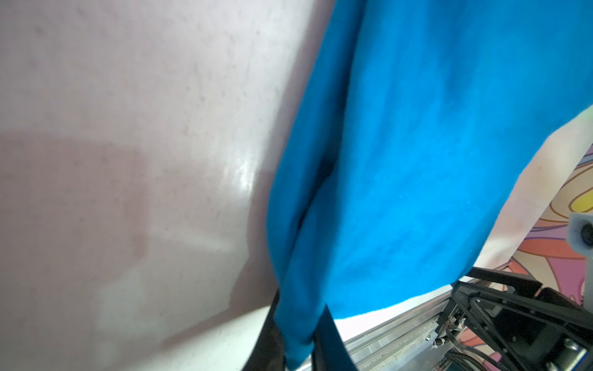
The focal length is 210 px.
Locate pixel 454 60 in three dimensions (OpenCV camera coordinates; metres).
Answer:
(0.047, -0.034, 0.062)

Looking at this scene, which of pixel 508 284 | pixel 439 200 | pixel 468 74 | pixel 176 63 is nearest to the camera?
pixel 176 63

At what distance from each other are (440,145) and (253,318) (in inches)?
4.06

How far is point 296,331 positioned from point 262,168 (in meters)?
0.051

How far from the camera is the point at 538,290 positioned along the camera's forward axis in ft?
0.640

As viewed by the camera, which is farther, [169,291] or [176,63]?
[169,291]

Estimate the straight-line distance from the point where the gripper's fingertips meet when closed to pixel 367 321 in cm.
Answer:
11.0

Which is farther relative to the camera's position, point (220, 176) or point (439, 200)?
point (439, 200)

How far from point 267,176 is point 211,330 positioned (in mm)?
66

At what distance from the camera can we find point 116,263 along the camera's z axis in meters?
0.056

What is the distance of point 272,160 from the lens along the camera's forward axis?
0.066 m

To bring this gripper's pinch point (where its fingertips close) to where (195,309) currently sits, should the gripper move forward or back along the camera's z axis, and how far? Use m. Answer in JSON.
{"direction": "back", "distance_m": 0.018}

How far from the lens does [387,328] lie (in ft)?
0.678

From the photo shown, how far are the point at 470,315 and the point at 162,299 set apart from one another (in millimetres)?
240

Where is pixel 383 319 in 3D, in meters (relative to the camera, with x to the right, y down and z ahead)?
(0.077, 0.117, 0.188)

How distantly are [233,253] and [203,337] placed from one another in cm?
3.9

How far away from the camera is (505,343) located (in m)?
0.162

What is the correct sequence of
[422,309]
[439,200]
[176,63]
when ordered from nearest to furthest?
1. [176,63]
2. [439,200]
3. [422,309]

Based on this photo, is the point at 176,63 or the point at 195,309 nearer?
the point at 176,63

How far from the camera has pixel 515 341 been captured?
0.163m

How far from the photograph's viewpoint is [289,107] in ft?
0.195

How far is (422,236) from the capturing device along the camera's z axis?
0.104m

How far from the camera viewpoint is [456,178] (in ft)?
0.307

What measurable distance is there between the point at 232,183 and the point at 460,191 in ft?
0.352

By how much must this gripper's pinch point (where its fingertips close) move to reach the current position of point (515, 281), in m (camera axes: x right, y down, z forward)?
(0.211, 0.039, 0.107)

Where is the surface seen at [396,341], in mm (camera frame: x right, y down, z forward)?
(116, 176, 245)

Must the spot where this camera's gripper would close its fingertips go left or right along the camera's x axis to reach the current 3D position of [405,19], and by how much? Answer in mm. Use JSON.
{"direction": "right", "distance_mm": 28}
